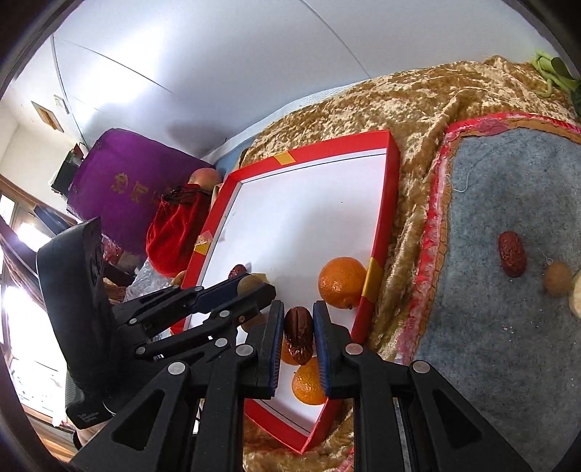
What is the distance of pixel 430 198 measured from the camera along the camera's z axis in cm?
13.4

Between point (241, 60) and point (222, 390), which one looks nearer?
point (222, 390)

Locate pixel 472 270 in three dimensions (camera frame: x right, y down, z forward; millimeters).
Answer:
(108, 13, 107)

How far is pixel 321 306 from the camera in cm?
11.2

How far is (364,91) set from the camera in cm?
23.0

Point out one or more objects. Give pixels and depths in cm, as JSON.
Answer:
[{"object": "purple bag", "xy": [124, 188], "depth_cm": 35.1}, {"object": "dark red date", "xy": [298, 334], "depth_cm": 10.7}]

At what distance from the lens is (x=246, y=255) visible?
26.1 centimetres

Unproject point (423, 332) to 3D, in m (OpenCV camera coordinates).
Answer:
(0.077, 0.050, 0.114)

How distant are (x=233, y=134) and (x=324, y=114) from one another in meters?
0.335

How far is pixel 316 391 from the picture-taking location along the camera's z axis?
11.8 cm

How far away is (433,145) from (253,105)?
375 mm

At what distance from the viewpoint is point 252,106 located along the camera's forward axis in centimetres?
38.7

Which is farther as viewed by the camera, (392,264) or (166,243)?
(166,243)

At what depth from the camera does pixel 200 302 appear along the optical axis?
0.522 feet

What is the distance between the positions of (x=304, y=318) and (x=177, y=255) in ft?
0.961

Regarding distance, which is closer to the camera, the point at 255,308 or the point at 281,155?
the point at 255,308

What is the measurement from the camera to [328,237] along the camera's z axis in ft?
0.625

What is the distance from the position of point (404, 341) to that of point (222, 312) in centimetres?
11.8
